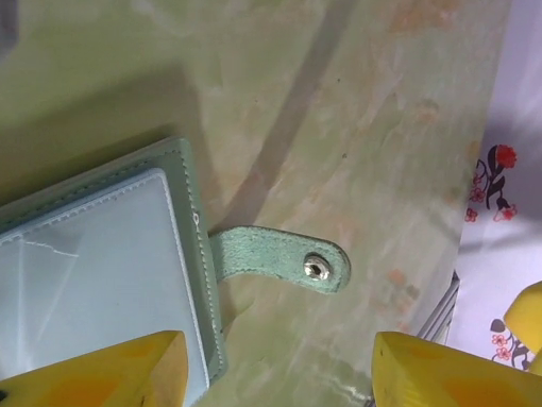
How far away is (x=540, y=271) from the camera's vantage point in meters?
0.537

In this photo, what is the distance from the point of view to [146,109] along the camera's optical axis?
11.7 centimetres

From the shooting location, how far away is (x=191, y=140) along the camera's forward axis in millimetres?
133

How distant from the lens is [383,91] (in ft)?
0.778

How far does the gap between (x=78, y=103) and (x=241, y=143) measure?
6.3 cm

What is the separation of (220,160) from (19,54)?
0.232 ft

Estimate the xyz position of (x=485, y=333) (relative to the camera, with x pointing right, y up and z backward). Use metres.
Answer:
(0.319, -0.193, -0.618)

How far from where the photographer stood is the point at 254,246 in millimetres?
157

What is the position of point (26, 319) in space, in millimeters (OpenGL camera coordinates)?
(-57, -27, -98)

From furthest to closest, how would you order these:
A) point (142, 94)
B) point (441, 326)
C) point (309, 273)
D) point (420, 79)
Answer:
point (441, 326) > point (420, 79) > point (309, 273) > point (142, 94)

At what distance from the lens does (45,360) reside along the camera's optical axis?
0.105 metres

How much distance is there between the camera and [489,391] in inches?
2.74

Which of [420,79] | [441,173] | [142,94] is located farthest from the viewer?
[441,173]

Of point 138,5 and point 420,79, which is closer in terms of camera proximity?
point 138,5

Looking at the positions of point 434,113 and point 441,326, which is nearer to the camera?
point 434,113

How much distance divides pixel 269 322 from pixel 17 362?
123mm

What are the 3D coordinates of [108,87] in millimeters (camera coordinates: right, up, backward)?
(-42, 30, -106)

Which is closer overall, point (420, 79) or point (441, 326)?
point (420, 79)

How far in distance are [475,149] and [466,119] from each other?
86 mm

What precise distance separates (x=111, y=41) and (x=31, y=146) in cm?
3.2

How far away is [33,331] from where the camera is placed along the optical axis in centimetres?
10.0

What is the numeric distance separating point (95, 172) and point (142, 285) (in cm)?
3.6

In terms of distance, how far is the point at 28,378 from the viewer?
0.228 ft
